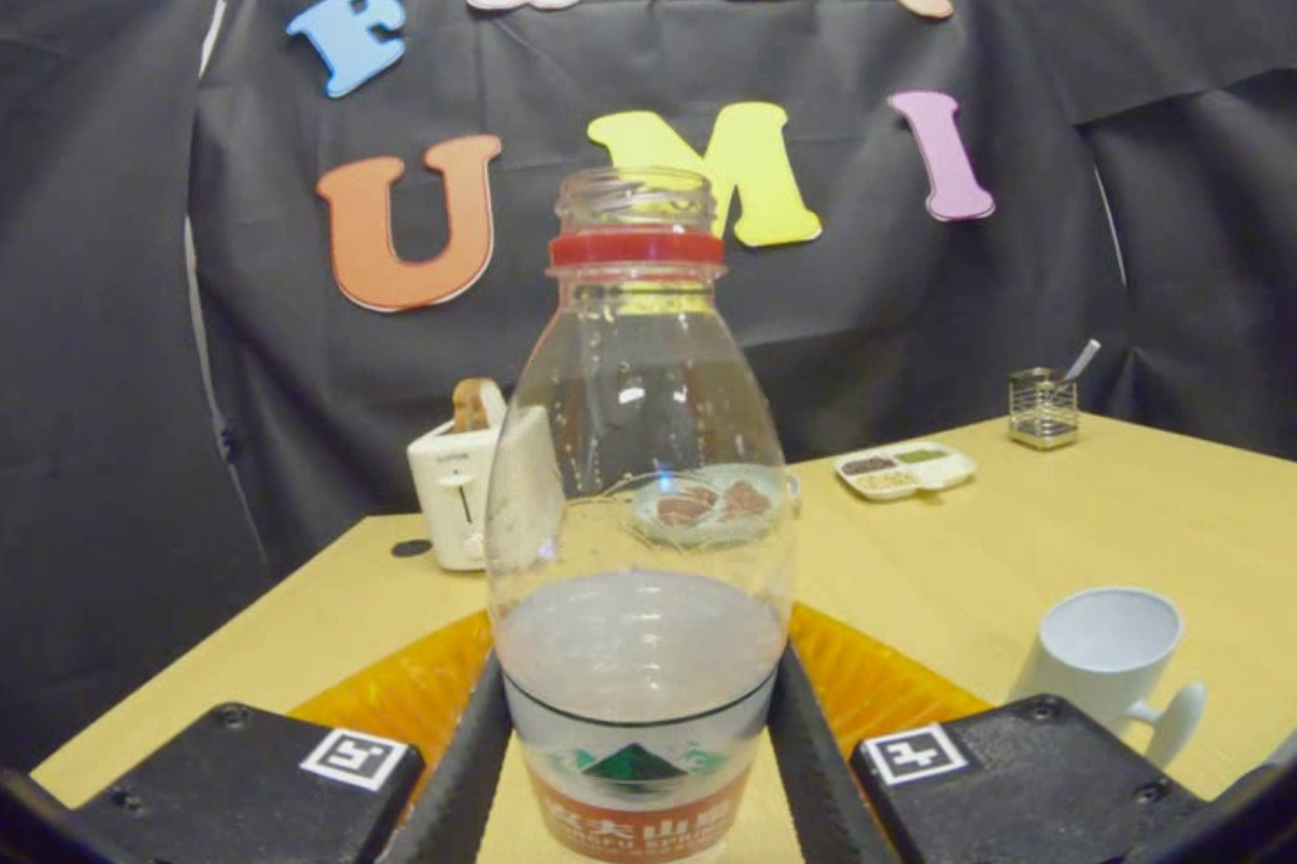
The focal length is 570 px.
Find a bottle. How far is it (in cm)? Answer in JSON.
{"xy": [638, 482], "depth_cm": 9.2}
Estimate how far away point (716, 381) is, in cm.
9.9
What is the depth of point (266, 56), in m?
0.748
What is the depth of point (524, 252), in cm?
80.0
